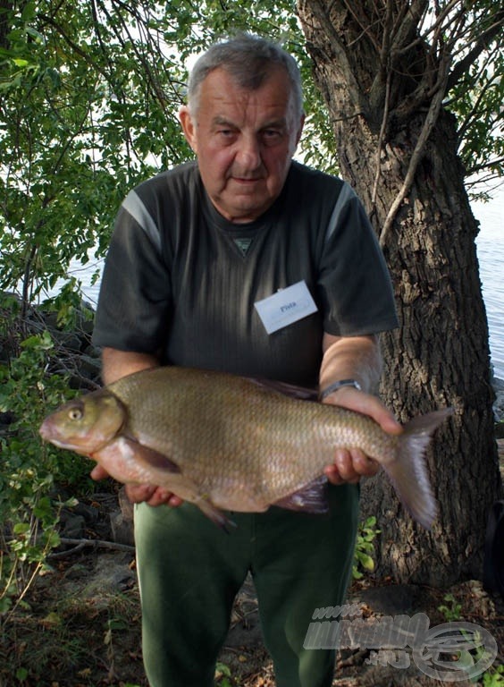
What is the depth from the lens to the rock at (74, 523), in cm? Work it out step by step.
Edge pixels: (72, 513), (72, 538)
Physical span across the line of sight ≈ 15.8 cm
Apparent span = 538 - 513 = 25 px
Focal length ≈ 710 px
Distance = focal length * physical span / apparent span = 710 * 15.8 / 25 = 448.7 cm
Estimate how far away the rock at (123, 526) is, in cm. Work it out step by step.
Edge pixels: (117, 511), (121, 544)
Physical span across the line of sight ≈ 20.7 cm
Apparent span = sqrt((121 - 117)^2 + (544 - 511)^2) = 33 px
Distance = focal length * physical span / apparent span = 710 * 20.7 / 33 = 445.4 cm
